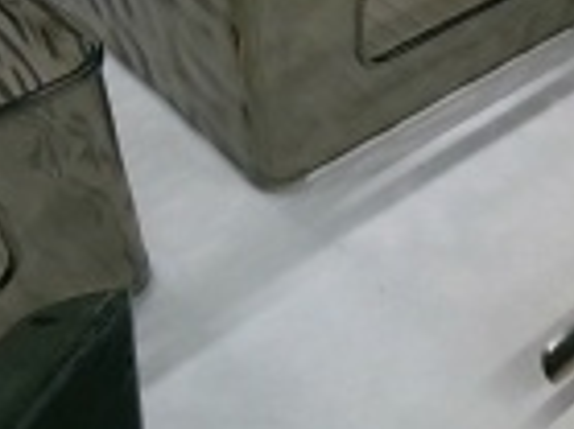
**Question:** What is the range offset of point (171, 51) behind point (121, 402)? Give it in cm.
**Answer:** 18.4 cm.

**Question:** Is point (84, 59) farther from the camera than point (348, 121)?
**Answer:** No.

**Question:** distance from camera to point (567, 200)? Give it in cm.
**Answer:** 26.3 cm.

